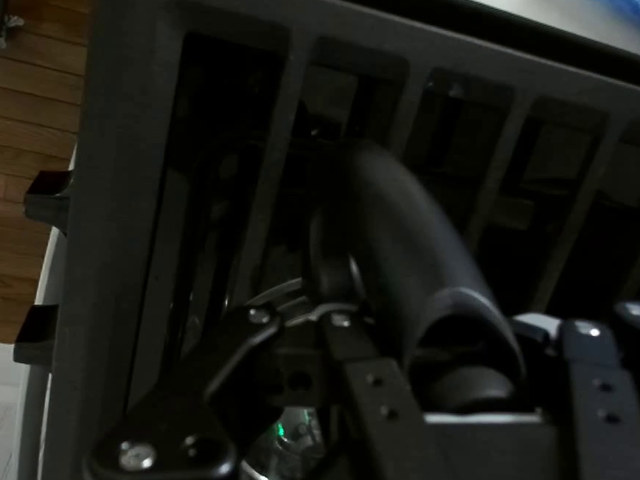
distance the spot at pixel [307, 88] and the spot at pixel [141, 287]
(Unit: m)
0.114 m
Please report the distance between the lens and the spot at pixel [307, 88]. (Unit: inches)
9.1 in
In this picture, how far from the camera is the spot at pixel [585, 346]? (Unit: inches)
4.6 in
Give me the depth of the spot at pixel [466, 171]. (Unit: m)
0.262 m
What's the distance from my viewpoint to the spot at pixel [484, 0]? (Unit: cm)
25.1 cm
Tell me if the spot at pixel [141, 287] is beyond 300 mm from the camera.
no
